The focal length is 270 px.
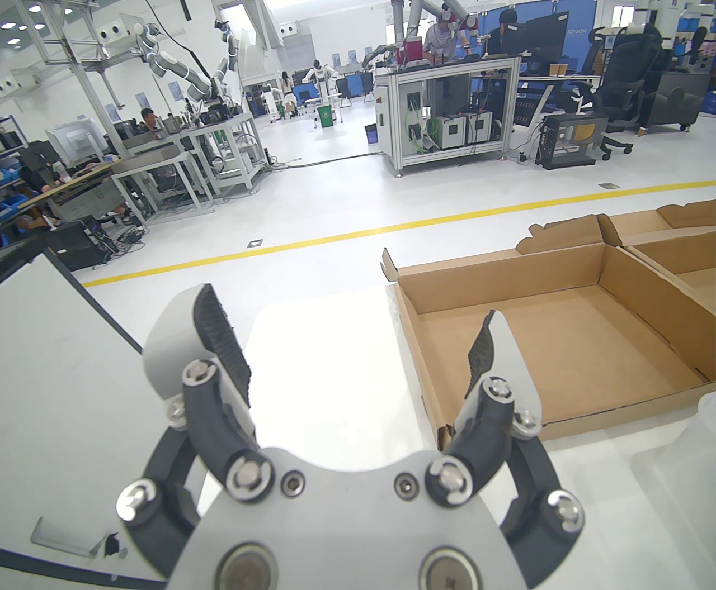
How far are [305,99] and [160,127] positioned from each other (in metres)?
4.395

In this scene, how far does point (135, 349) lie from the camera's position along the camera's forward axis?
49.8cm

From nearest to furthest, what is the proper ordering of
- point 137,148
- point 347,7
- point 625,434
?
point 625,434
point 137,148
point 347,7

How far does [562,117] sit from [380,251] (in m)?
2.150

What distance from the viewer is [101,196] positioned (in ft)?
9.443

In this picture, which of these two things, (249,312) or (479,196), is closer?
(249,312)

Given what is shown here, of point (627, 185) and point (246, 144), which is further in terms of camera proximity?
point (246, 144)

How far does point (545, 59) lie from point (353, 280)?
292.8 cm

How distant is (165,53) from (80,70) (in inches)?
50.53

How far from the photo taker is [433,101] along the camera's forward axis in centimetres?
282.6

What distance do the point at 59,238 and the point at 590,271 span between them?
144.68 inches

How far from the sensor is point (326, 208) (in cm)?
259.4

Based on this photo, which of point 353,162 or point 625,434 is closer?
point 625,434

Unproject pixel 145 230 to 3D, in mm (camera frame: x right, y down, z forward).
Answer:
(-2372, -803, 3021)

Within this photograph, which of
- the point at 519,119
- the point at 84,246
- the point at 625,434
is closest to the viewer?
the point at 625,434

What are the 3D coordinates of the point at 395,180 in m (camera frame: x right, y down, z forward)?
(0.486, -1.254, 2.811)

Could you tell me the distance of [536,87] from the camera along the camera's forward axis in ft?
8.636

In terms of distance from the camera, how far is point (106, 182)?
9.667ft

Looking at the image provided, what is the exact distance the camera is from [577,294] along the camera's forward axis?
386mm

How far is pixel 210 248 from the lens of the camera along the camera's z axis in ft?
7.702

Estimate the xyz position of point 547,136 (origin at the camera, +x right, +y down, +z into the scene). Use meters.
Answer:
(1.840, -1.515, 2.363)

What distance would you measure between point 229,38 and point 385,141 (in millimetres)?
2442

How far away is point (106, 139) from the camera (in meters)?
3.109
